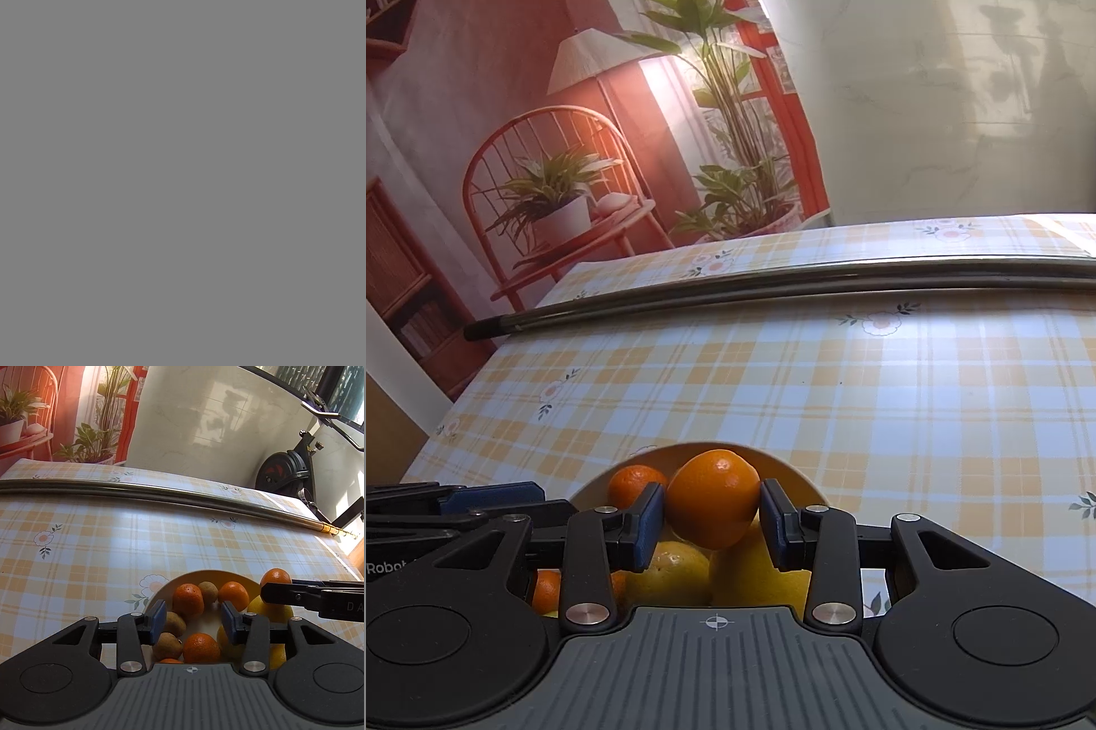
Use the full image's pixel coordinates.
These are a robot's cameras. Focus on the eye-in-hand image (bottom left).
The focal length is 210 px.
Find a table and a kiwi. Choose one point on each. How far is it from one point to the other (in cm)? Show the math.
Table: at (84, 545), depth ≈ 25.8 cm
Kiwi: at (209, 591), depth ≈ 23.4 cm
Difference in the image plane ≈ 17.3 cm
Depth difference = 25.8 − 23.4 = 2.4 cm
Total distance = √(difference in the image plane² + depth difference²) = √(17.3² + 2.4²) = 17.5 cm
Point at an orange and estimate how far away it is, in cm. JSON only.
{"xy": [275, 577], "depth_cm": 18.5}
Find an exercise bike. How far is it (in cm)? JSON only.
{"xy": [294, 470], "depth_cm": 110.5}
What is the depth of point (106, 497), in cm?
34.2
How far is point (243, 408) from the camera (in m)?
1.16
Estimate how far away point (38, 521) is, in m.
0.26
